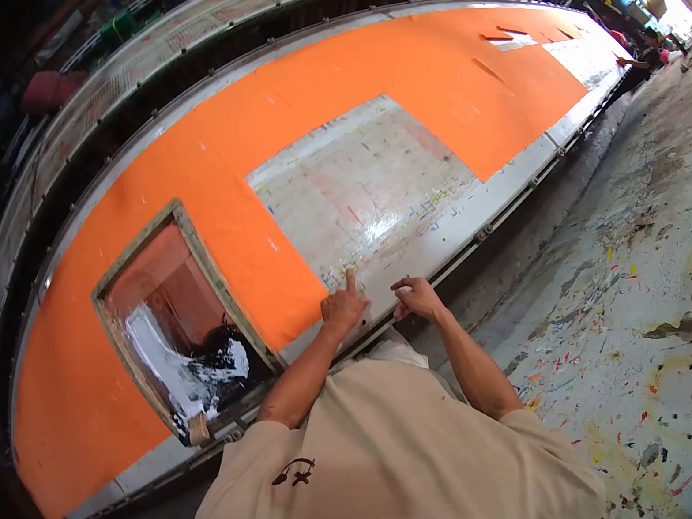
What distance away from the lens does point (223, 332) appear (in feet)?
2.086

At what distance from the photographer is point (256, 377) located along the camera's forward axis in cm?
63.4

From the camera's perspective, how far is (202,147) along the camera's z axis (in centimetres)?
81.4

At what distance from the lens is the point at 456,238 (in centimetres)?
71.5

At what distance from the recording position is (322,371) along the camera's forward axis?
48.8 cm

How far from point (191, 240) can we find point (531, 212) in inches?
75.43

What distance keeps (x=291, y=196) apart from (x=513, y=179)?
717mm

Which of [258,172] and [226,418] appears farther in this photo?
[258,172]

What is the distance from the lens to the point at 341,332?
1.819ft

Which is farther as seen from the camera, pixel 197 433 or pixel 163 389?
pixel 163 389

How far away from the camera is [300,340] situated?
2.158ft

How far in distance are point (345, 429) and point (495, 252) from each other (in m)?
1.616

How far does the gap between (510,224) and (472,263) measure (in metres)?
0.392

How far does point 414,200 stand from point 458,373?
489 millimetres

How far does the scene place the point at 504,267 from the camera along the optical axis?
1.449 metres

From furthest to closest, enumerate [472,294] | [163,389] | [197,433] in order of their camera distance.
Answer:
[472,294]
[163,389]
[197,433]

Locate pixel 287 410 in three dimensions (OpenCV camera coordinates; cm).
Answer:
(-10.3, 25.2, 39.9)

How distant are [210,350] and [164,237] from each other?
13.05 inches

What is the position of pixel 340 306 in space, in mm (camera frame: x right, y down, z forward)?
(-13, 104, 589)

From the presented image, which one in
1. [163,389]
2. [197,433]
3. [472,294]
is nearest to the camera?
[197,433]

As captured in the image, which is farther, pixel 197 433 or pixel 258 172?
pixel 258 172

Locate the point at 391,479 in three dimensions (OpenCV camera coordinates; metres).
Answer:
(0.035, 0.195, 0.179)

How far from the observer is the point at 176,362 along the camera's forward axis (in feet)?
2.015
